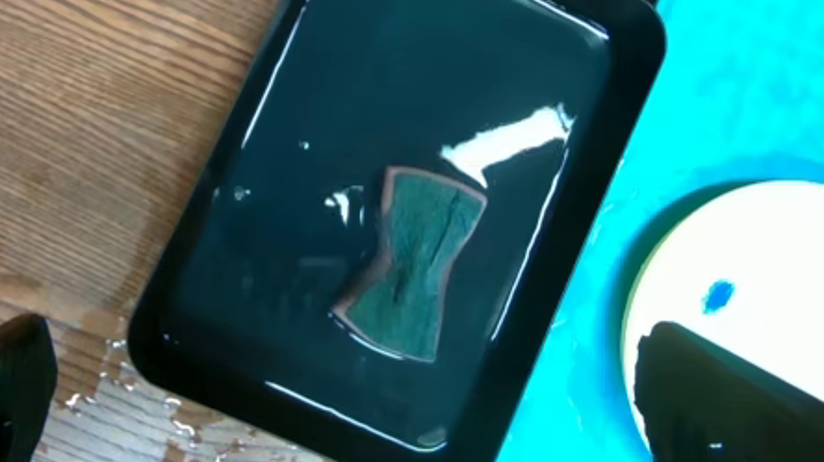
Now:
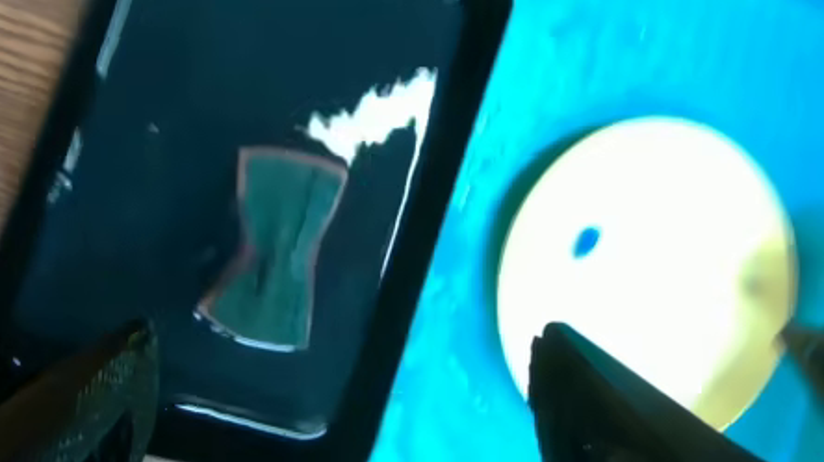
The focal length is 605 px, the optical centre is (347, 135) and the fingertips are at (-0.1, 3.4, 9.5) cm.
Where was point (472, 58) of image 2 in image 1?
[617, 102]
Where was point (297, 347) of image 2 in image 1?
[425, 360]
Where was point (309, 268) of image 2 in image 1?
[441, 284]
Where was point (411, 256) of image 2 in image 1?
[543, 287]
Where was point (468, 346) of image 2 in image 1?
[588, 385]
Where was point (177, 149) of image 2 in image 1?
[327, 161]
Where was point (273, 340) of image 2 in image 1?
[404, 350]
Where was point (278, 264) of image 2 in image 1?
[416, 278]
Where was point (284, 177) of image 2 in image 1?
[429, 197]
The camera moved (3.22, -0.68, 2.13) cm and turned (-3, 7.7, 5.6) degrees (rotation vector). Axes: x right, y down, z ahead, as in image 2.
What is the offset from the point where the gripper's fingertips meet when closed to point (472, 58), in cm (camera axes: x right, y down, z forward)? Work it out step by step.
In image 1: (617, 102)
Lens distortion: small
Without the rotation = (617, 102) rotated by (3, -7.7, -5.6) degrees = (520, 51)
Disparity in x = 520 - 472 = 48 px
Pixels from centre = 520 - 347 = 173 px
Depth = (focal length * move right - pixels from centre * move ahead) / disparity = (605 * 3.22 - 173 * 2.13) / 48 = (1948.1 - 368.49) / 48 = 1579.61 / 48 = 32.9 cm
Right of the camera = (x - centre x) * depth / focal length = (472 - 347) * 32.9 / 605 = 6.8 cm
Down from the camera = (y - centre y) * depth / focal length = (58 - 135) * 32.9 / 605 = -4.2 cm
From the fingertips = (right, down, depth) - fingertips = (6.8, -4.2, 32.9) - (-0.1, 3.4, 9.5) = (6.9, -7.6, 23.4) cm
Would closing now pinch that exact spot? no
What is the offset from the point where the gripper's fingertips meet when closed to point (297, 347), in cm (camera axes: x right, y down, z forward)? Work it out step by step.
In image 1: (425, 360)
Lens distortion: small
Without the rotation = (425, 360) rotated by (3, -7.7, -5.6) degrees = (362, 318)
Disparity in x = 362 - 297 = 65 px
Pixels from centre = 362 - 347 = 15 px
Depth = (focal length * move right - pixels from centre * move ahead) / disparity = (605 * 3.22 - 15 * 2.13) / 65 = (1948.1 - 31.95) / 65 = 1916.15 / 65 = 29.5 cm
Right of the camera = (x - centre x) * depth / focal length = (297 - 347) * 29.5 / 605 = -2.4 cm
Down from the camera = (y - centre y) * depth / focal length = (347 - 135) * 29.5 / 605 = 10.3 cm
From the fingertips = (right, down, depth) - fingertips = (-2.4, 10.3, 29.5) - (-0.1, 3.4, 9.5) = (-2.3, 6.9, 20.0) cm
Would closing now pinch that exact spot? no
